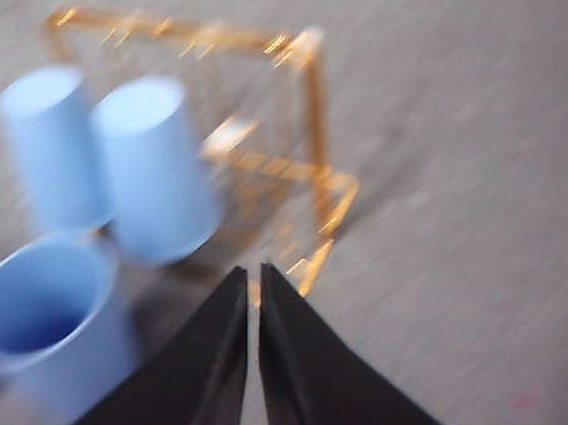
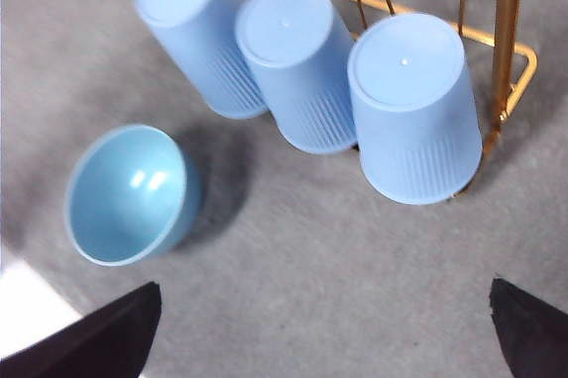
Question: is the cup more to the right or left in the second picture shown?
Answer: right

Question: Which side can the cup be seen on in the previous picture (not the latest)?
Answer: left

